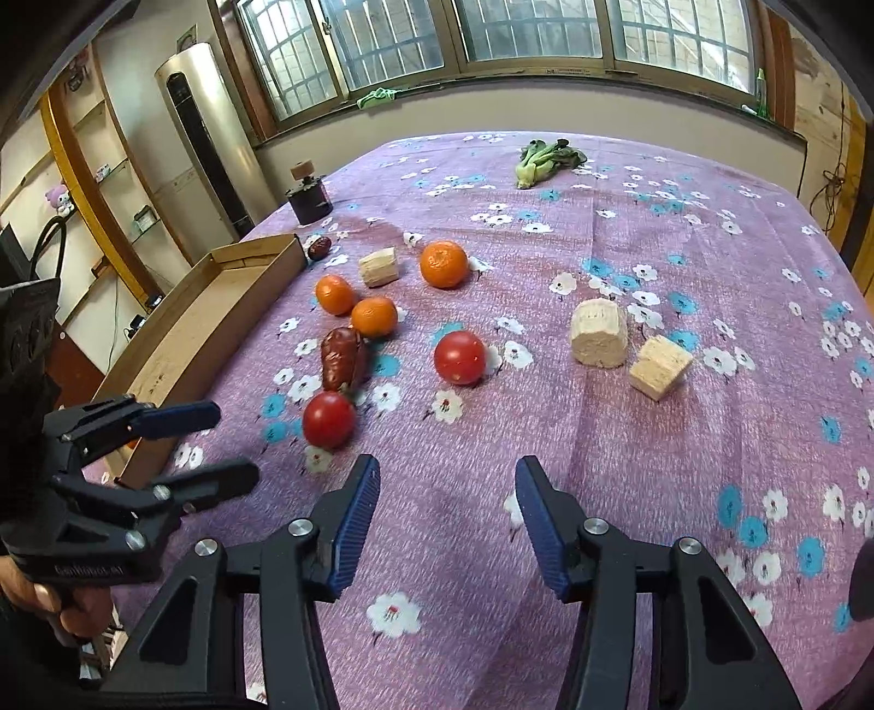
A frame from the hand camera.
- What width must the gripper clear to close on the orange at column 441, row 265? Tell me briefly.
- My estimate is 1.4 in.
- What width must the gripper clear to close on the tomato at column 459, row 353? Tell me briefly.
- My estimate is 1.1 in.
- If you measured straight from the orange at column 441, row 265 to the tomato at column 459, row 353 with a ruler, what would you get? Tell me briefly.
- About 3.5 in apart.
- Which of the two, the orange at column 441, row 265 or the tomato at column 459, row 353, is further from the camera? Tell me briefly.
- The orange is deeper.
